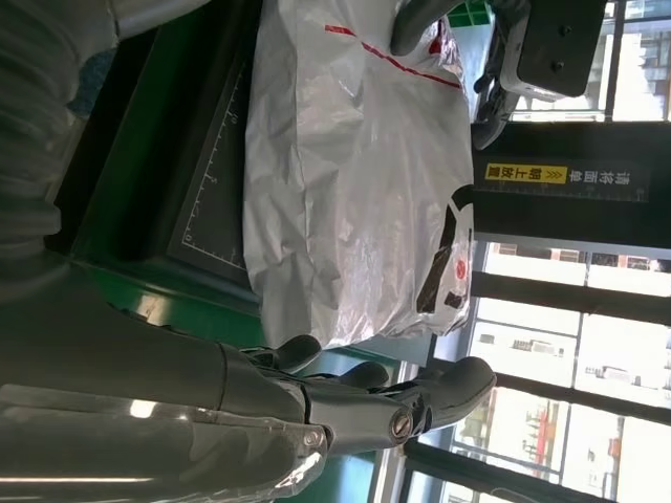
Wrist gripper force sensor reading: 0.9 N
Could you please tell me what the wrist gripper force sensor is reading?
0.9 N
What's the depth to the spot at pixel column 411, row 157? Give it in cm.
42.5
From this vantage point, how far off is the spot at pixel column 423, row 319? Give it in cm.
48.6
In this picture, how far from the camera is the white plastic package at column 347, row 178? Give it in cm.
35.1
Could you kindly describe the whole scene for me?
A white plastic package is near dark grey robotic hands, above a green and black surface with ruler-like markings. To the right is a dark bar with a yellow label and Chinese writing. Beyond it, large bright windows look out on buildings.
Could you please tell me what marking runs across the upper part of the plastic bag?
A thin red line
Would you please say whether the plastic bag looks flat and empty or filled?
The bag looks filled, as it bulges out and its surface is wrinkled.
